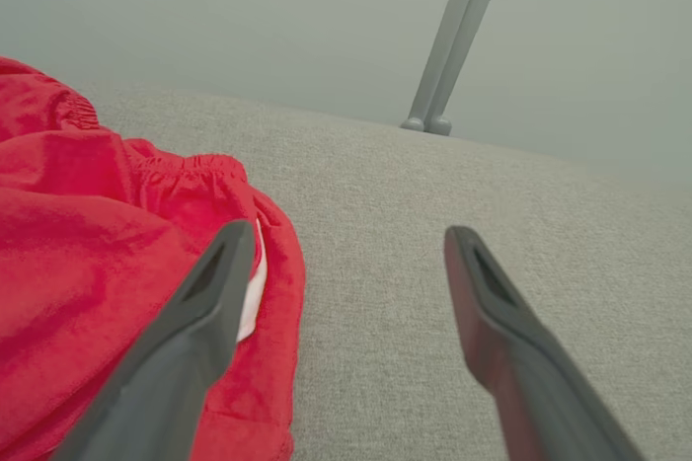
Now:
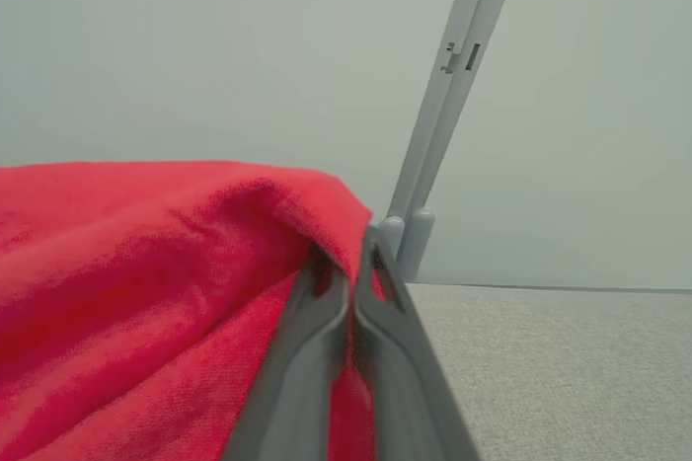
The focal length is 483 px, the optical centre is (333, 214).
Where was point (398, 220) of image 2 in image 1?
[418, 122]
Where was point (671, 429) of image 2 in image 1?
[637, 222]
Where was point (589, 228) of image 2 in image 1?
[594, 151]
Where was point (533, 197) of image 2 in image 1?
[543, 113]
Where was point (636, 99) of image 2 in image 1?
[641, 21]
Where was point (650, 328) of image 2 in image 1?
[630, 175]
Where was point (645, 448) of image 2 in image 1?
[612, 224]
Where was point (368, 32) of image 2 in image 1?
out of view
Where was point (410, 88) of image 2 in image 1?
out of view
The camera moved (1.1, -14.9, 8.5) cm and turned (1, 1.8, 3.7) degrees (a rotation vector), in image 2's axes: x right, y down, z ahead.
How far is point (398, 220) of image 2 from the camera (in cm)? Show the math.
Same point in image 1: (418, 122)
Lens distortion: small
Corrected for the turn = (418, 122) rotated by (-1, -1.8, -3.7) degrees = (396, 126)
Disparity in y = 126 - 220 = -94 px
Pixels from centre = 126 - 214 = -88 px
Depth = (focal length * move down - pixels from centre * move ahead) / disparity = (483 * (-14.9) - (-88) * 8.5) / (-94) = (-7196.7 - (-748)) / (-94) = -6448.7 / (-94) = 68.6 cm
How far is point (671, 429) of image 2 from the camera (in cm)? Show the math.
Same point in image 1: (637, 222)
Lens distortion: too large to triangulate
Estimated depth ~ 32.0 cm
